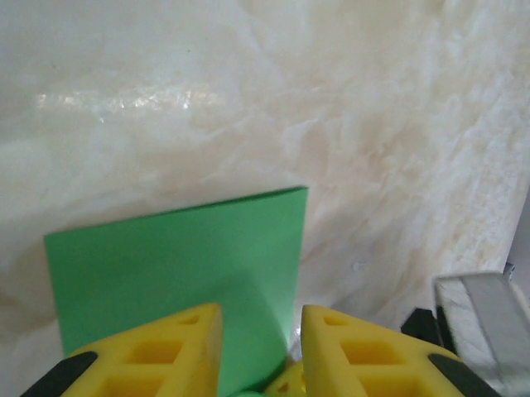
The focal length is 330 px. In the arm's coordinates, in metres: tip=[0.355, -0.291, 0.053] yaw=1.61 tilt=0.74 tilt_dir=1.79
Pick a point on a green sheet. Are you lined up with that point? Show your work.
Green sheet: pixel (124, 275)
Spot straight below the gripper: (195, 270)
Gap right in the picture ~ -0.025 m
Gap up in the picture ~ 0.007 m
Picture right, in the arm's axes = (cos(yaw), sin(yaw)) = (cos(1.61), sin(1.61)) = (-0.039, 0.999)
Picture up, in the arm's axes = (-sin(yaw), cos(yaw)) = (-0.999, -0.039)
Move = gap right * picture right + gap up * picture up = -0.025 * (-0.039, 0.999) + 0.007 * (-0.999, -0.039) = (-0.006, -0.025) m
Target = tip + move = (0.355, -0.291) + (-0.006, -0.025) = (0.349, -0.316) m
Distance to move = sqrt((-0.006)**2 + (-0.025)**2) = 0.026 m
Lined up (within 0.02 m)? 0.026 >= 0.02, so no
